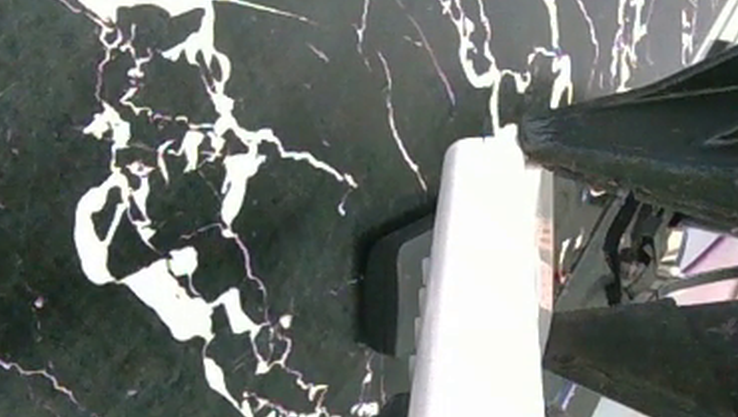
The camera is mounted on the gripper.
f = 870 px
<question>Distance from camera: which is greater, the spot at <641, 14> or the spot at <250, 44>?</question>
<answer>the spot at <641, 14></answer>
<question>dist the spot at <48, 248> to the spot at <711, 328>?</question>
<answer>14.3 cm</answer>
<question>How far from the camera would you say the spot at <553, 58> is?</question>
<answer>34.4 cm</answer>
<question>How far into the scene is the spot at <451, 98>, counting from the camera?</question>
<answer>28.4 cm</answer>
